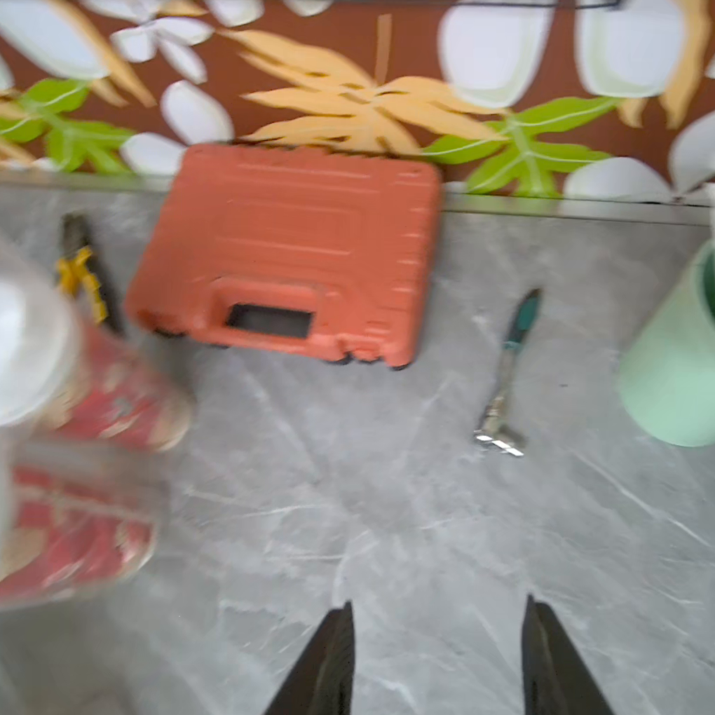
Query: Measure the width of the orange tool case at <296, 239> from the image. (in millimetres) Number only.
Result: 264
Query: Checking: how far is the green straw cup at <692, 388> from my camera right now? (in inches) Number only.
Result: 12.5
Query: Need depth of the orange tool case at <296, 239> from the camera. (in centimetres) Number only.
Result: 43.2
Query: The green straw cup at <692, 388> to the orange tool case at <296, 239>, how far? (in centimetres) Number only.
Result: 34.2
